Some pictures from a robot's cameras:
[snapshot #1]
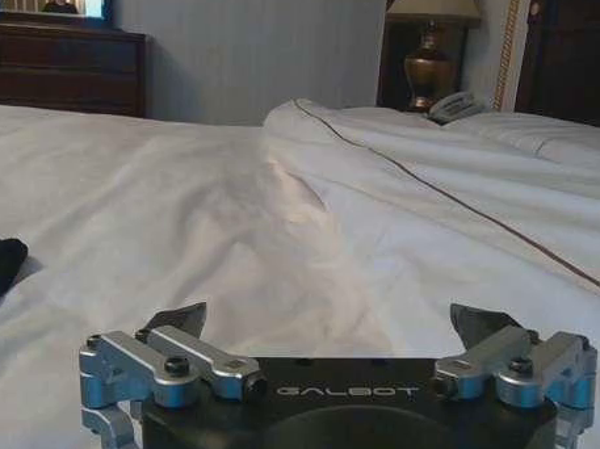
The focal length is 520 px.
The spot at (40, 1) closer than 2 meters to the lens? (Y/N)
N
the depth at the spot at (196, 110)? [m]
Estimated at 3.39 meters.
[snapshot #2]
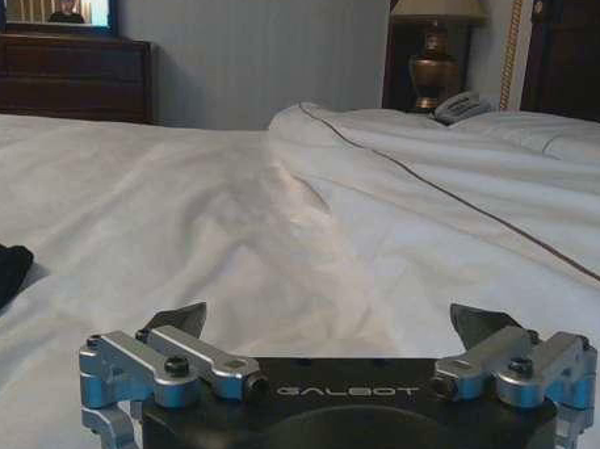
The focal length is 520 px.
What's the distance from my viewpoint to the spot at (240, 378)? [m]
It's roughly 0.12 meters from the lens.
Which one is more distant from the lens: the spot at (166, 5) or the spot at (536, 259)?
The spot at (166, 5) lies farther out.
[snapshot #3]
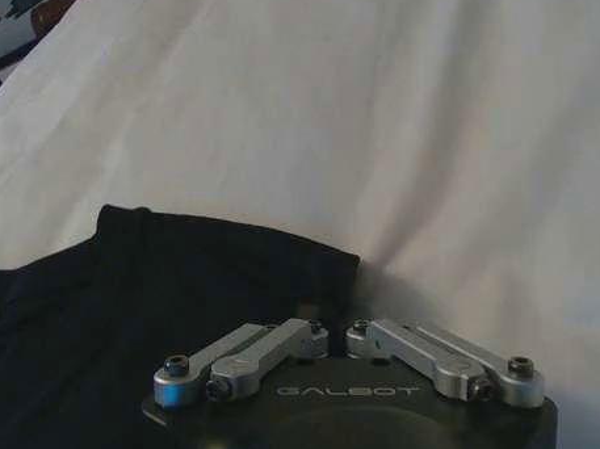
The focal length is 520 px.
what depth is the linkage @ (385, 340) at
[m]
I'd estimate 0.15 meters.
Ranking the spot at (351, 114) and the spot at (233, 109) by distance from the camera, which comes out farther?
The spot at (233, 109) is the more distant one.
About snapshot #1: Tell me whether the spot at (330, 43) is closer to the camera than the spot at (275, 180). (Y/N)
N
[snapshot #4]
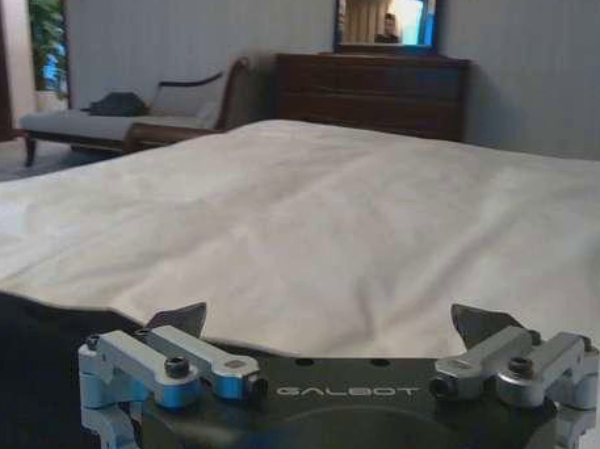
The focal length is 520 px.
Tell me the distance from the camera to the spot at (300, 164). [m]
Maybe 0.97 meters.
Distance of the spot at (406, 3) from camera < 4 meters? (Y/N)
Y
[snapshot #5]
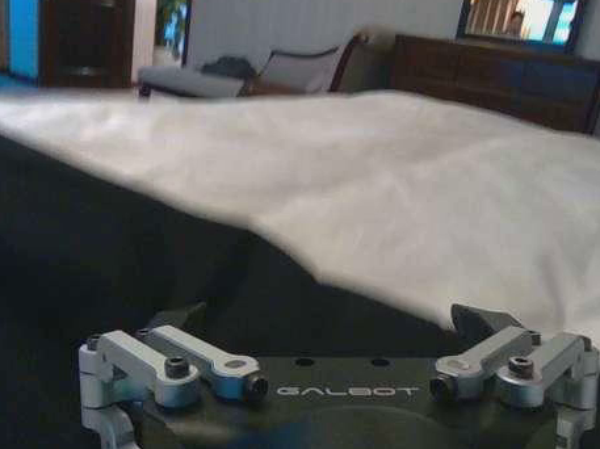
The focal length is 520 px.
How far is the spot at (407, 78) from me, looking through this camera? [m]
The camera is 2.95 meters from the spot at (407, 78).
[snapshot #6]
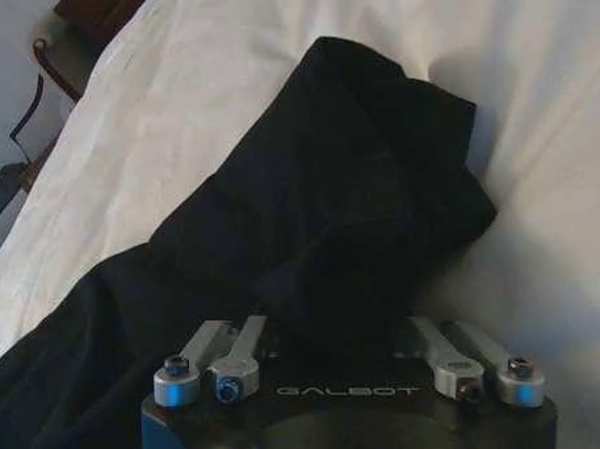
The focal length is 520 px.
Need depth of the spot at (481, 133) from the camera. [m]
Roughly 0.19 meters from the viewpoint.
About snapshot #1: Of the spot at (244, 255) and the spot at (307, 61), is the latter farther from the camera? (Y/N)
Y
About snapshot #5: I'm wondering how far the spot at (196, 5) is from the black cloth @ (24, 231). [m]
About 4.45 meters.
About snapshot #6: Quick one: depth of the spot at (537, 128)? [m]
Maybe 0.16 meters.
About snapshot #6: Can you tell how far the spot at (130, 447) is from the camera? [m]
It's roughly 0.23 meters from the lens.
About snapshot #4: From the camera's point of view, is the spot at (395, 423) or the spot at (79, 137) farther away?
The spot at (79, 137), it's more distant.
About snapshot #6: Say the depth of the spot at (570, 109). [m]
It's about 0.15 meters away.
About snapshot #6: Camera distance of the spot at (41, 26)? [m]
Close to 2.64 meters.
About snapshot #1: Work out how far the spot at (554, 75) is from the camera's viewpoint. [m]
Maybe 1.73 meters.
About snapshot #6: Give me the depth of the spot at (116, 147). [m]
The camera is 0.57 meters from the spot at (116, 147).
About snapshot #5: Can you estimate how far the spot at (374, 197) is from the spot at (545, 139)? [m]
Best guess: 0.69 meters.
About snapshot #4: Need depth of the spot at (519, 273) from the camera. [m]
0.51 meters or so.
